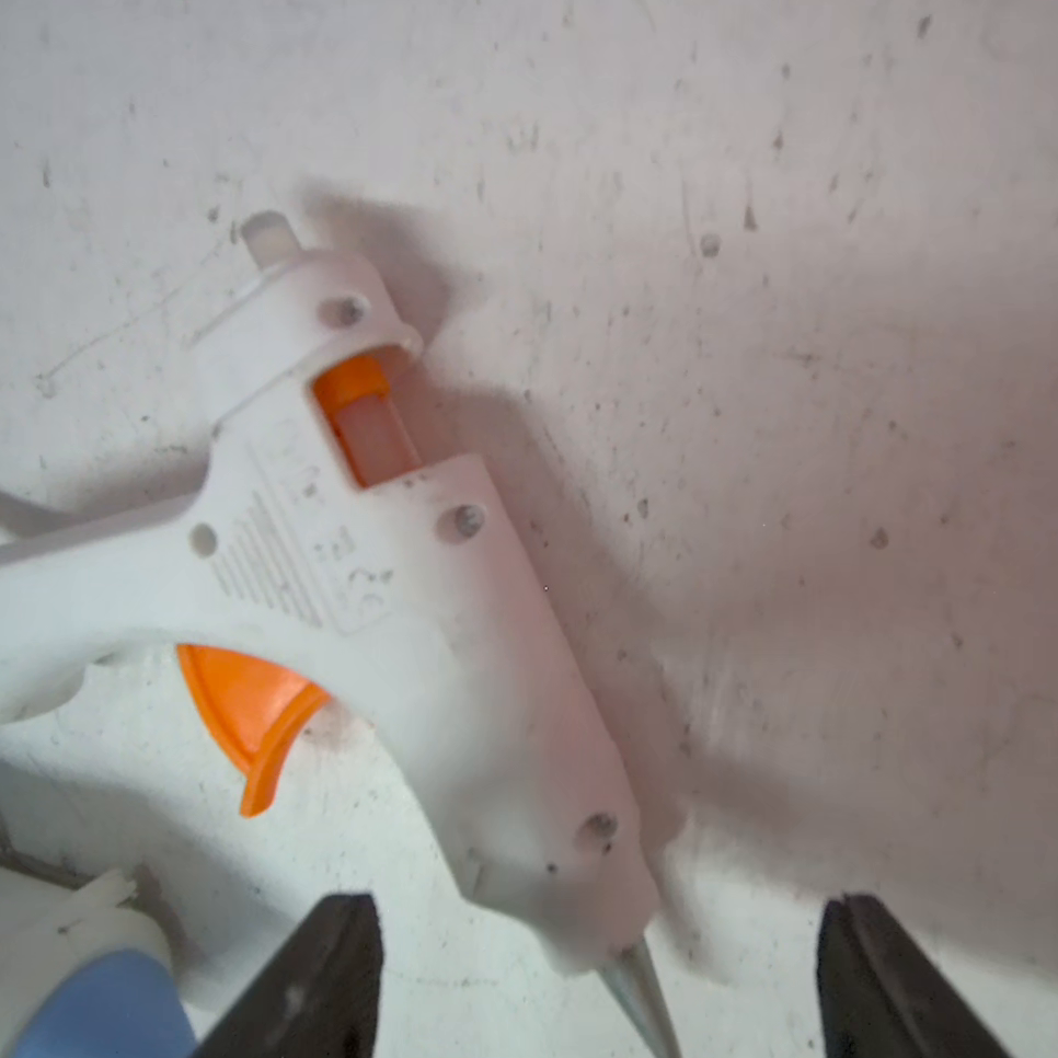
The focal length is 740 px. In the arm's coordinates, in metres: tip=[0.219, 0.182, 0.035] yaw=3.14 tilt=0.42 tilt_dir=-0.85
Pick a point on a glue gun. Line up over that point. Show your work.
Glue gun: at (337, 561)
Going straight down, the gripper lands at: (644, 875)
Error right in the picture ~ -0.044 m
Error up in the picture ~ 0.043 m
Picture right, in the arm's axes = (cos(yaw), sin(yaw)) = (cos(3.14), sin(3.14)) = (-1.000, 0.002)
Picture up, in the arm's axes = (-sin(yaw), cos(yaw)) = (-0.002, -1.000)
Move = error right * picture right + error up * picture up = -0.044 * (-1.000, 0.002) + 0.043 * (-0.002, -1.000) = (0.044, -0.043) m
Target = tip + move = (0.219, 0.182) + (0.044, -0.043) = (0.263, 0.139) m
Length of the move = sqrt(0.044**2 + (-0.043)**2) = 0.062 m
Already lined up (within 0.02 m)? 0.062 >= 0.02, so no
